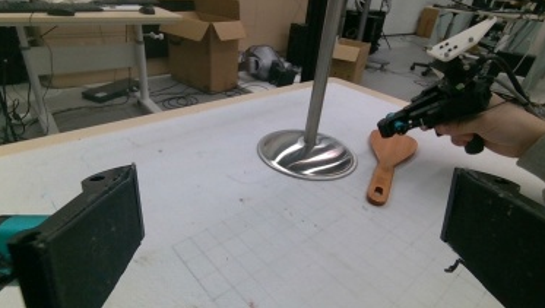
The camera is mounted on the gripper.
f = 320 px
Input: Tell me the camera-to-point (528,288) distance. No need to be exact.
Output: about 7 centimeters
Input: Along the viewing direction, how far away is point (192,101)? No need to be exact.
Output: about 231 centimeters
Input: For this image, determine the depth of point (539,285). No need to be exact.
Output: about 7 centimeters
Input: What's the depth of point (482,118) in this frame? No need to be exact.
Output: about 41 centimeters
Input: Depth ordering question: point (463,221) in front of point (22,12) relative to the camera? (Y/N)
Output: Y
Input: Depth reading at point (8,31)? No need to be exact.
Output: about 210 centimeters
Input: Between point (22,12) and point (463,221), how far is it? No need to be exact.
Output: about 172 centimeters
